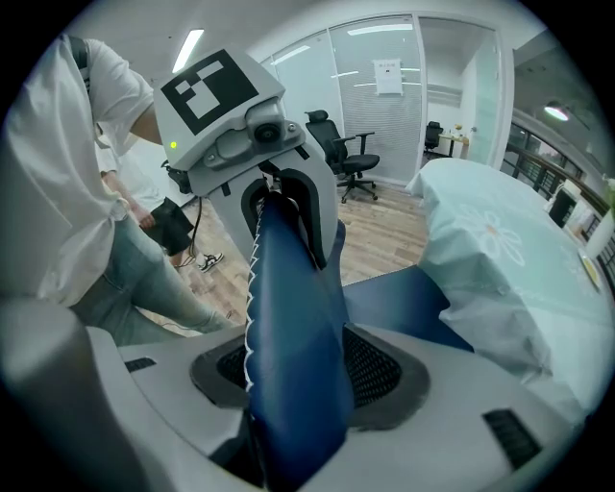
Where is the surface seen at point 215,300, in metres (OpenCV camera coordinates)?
(-0.759, 0.409, 1.045)

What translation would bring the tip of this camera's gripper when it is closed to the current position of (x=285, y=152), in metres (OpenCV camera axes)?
(-0.013, -0.143, 0.011)

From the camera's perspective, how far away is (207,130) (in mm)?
85

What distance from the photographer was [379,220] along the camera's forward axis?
134.6 centimetres

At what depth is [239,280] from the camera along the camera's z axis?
3.763ft

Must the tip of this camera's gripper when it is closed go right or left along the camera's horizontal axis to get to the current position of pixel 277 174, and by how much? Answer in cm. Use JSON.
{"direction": "left", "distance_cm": 2.1}

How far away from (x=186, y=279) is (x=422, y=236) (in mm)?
2370

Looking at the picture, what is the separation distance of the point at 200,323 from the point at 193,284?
2.984ft

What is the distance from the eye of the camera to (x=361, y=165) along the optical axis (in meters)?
1.37

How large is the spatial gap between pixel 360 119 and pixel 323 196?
233.2cm

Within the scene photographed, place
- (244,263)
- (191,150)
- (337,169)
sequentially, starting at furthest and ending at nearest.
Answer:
(337,169) → (244,263) → (191,150)

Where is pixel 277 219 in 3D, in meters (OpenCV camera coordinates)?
(-0.026, -0.027, 0.121)

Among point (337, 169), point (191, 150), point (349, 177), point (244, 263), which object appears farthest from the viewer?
point (349, 177)

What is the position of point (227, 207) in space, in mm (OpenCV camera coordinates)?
(-72, -39, 116)

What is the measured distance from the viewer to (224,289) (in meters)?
1.10

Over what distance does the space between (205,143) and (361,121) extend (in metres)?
2.34

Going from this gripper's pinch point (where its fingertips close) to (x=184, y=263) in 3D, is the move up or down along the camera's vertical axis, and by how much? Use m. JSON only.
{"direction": "down", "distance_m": 0.106}

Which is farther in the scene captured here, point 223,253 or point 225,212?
point 223,253

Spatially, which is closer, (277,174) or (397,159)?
(277,174)

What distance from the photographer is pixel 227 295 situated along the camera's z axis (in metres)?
1.06

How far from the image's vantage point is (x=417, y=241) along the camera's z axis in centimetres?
108.1

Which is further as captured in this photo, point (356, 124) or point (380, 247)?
point (356, 124)

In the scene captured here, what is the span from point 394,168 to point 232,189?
92.68 inches

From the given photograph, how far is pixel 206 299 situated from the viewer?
3.497 ft

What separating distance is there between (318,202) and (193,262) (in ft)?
6.14

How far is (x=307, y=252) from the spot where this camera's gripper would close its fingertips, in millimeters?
58

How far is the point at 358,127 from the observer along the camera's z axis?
1.60m
